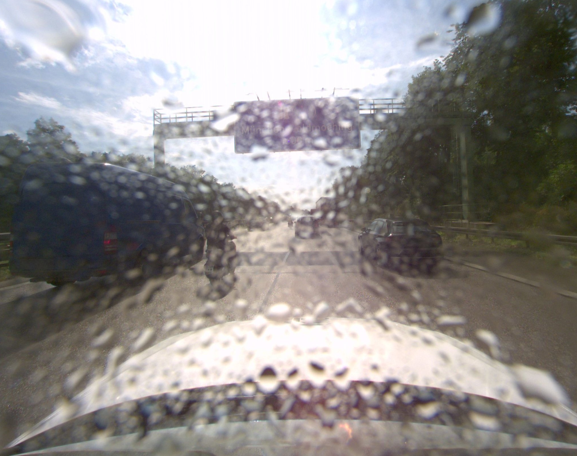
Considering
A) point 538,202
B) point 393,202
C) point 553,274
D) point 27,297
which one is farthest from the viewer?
point 393,202

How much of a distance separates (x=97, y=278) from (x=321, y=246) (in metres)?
9.61

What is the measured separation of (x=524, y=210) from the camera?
14629mm

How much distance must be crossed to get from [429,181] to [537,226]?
14.5 metres

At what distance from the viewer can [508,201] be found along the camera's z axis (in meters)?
16.8

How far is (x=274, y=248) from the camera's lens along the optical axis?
12.7m

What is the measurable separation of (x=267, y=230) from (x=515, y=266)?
23.4 m

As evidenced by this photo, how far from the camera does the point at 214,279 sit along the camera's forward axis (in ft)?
18.0

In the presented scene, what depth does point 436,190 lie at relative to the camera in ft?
83.5

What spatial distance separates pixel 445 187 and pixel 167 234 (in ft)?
81.3

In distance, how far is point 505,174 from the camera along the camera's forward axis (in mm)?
18676

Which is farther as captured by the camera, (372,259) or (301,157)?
(301,157)

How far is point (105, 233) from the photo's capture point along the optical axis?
17.4ft

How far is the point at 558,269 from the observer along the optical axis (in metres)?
6.82

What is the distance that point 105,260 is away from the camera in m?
5.29

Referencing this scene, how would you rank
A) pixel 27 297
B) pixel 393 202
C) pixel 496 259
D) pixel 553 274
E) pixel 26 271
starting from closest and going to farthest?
pixel 26 271 < pixel 27 297 < pixel 553 274 < pixel 496 259 < pixel 393 202

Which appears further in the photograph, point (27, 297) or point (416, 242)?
point (416, 242)

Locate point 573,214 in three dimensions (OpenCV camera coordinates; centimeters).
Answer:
(1263, -60, 1151)

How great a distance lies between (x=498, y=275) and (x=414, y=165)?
2198cm

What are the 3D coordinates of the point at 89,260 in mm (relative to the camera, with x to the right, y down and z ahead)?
(-3478, 547, 5062)

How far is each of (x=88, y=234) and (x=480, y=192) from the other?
22.8m

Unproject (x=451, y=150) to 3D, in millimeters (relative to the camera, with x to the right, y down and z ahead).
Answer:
(18515, -8720, 29841)
